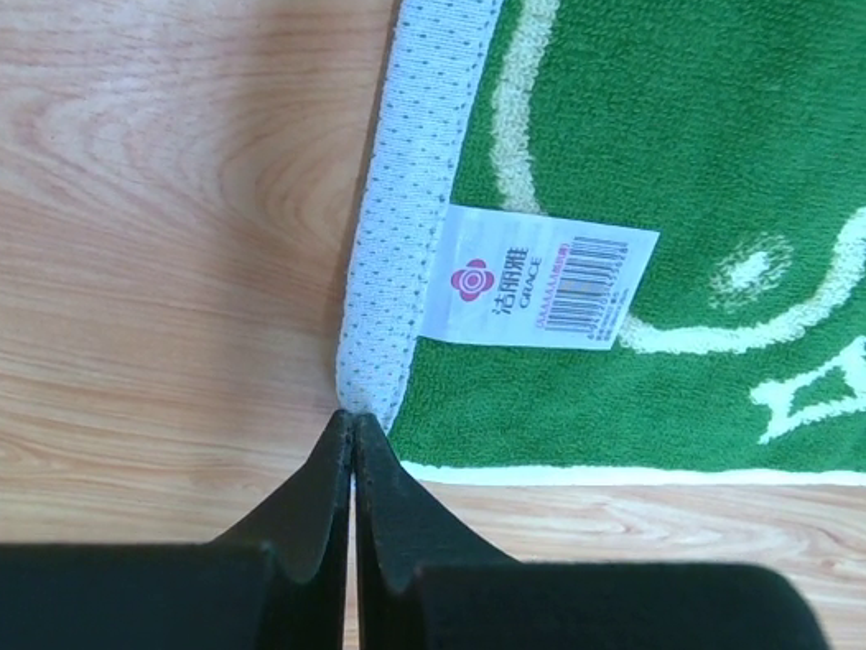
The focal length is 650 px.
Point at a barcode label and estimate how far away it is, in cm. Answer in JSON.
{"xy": [595, 262], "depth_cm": 14.2}
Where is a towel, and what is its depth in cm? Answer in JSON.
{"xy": [674, 89], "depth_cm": 12.2}
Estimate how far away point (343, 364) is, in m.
0.146
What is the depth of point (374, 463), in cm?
10.9
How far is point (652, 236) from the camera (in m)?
0.140
